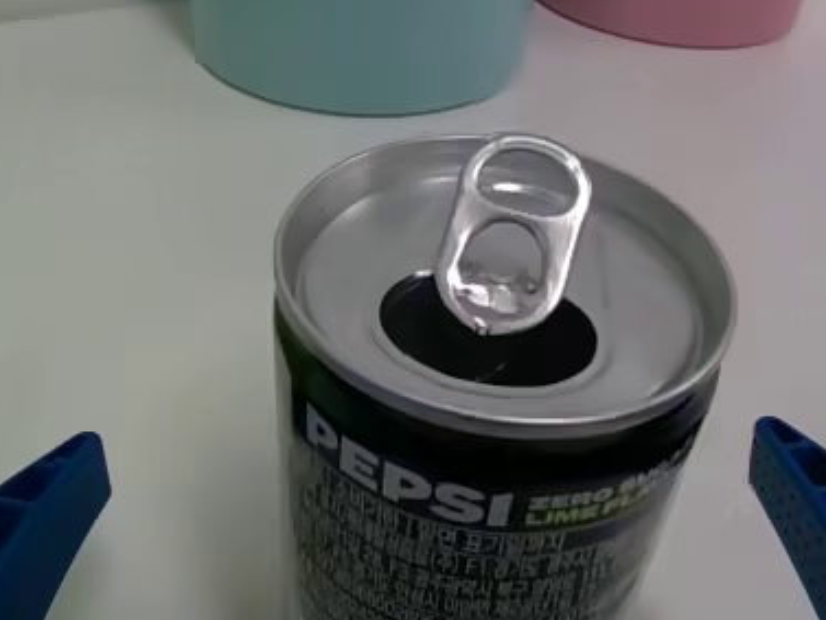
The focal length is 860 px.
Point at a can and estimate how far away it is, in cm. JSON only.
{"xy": [483, 410], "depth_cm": 8.1}
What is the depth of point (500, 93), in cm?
36.3
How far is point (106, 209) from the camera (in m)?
0.27
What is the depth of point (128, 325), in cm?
22.8
